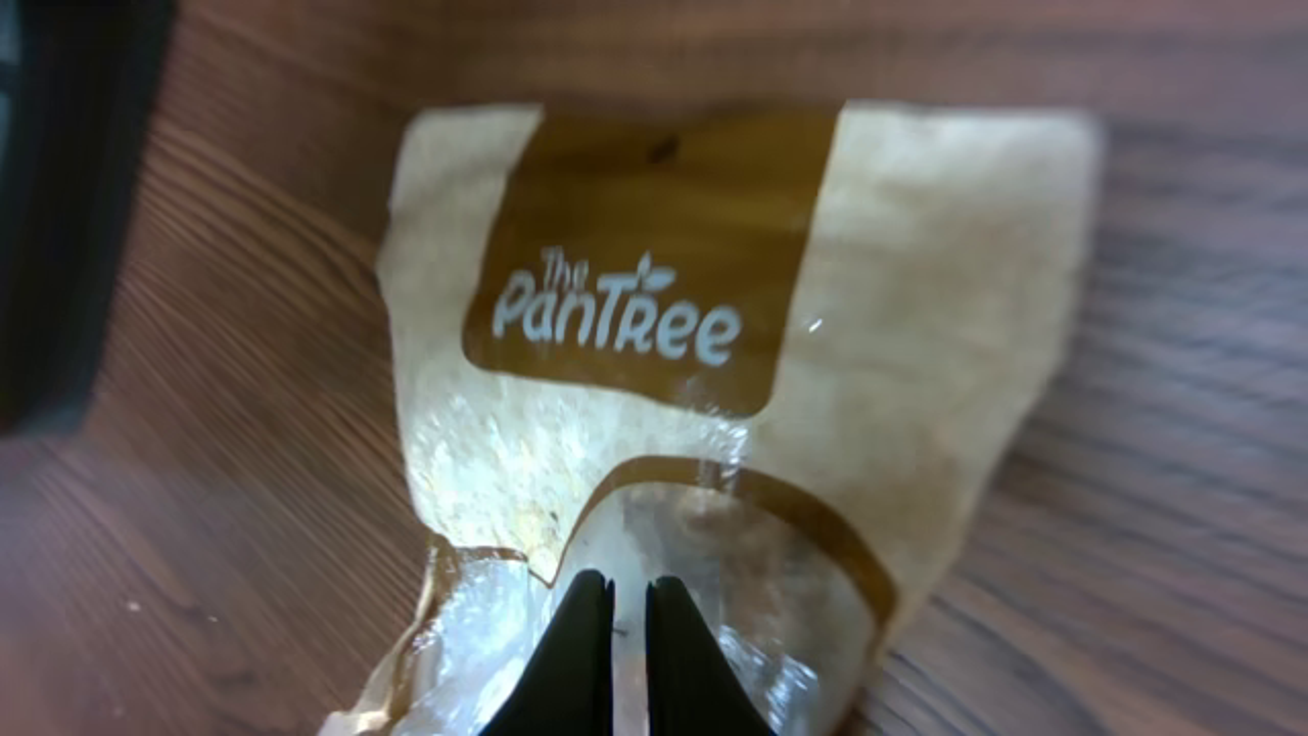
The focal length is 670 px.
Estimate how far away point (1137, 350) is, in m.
0.110
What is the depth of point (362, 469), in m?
0.205
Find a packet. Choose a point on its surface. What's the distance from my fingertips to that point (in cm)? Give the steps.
Where the fingertips would meet: pixel (646, 608), depth ≈ 9.5 cm
Packet: pixel (728, 305), depth ≈ 11.8 cm
Ahead = object depth - fingertip depth = 11.8 - 9.5 = 2.3 cm
Right of the fingertips ≈ 1.4 cm
Down from the fingertips ≈ -4.5 cm
Straight-line distance = √(ahead² + right² + down²) = √(2.3² + 1.4² + (-4.5)²) = 5.2 cm
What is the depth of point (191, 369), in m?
0.252
